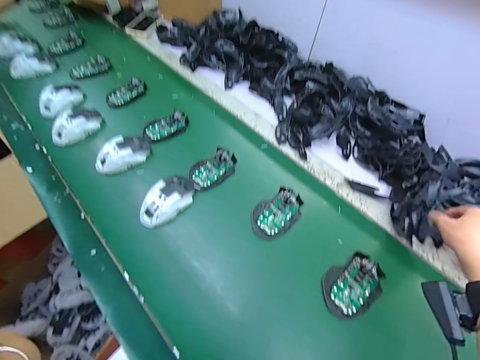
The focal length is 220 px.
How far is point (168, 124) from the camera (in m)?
0.531
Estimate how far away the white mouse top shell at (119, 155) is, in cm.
48.3
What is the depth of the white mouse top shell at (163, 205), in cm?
42.4
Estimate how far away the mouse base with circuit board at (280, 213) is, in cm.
43.4
